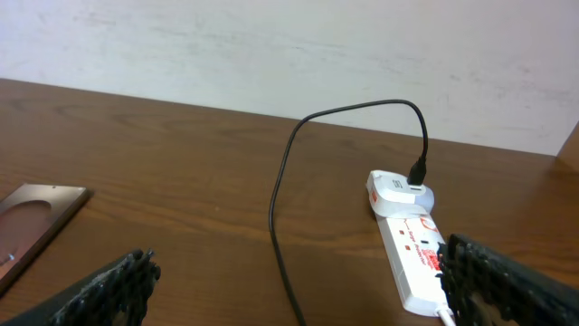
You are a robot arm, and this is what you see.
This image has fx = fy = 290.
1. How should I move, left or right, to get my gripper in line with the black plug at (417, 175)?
Looks like right.
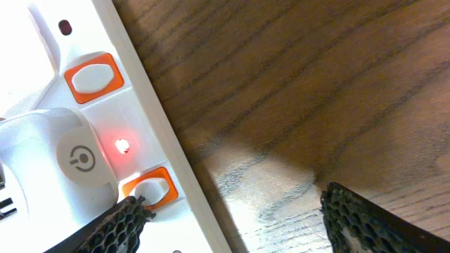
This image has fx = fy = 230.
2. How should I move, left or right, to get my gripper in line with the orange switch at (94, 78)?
Looks like left.
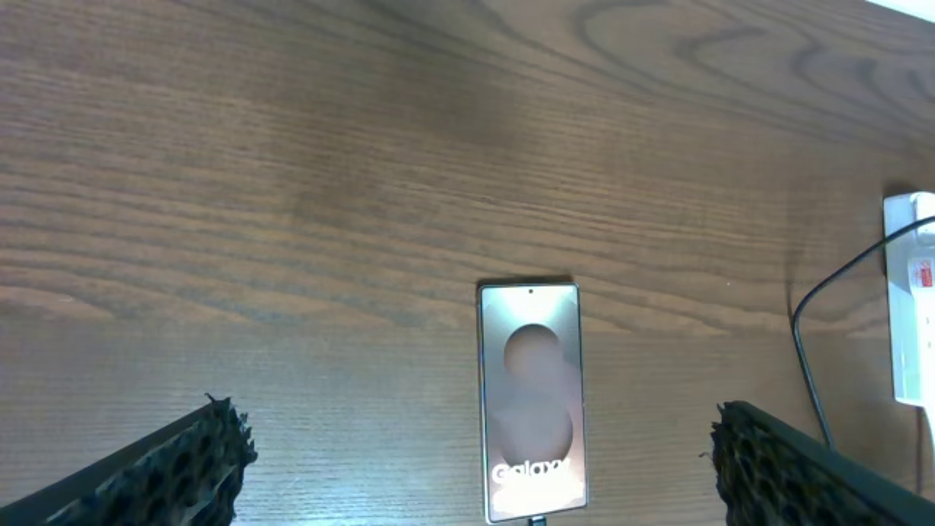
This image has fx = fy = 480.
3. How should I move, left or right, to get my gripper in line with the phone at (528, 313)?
Looks like right.
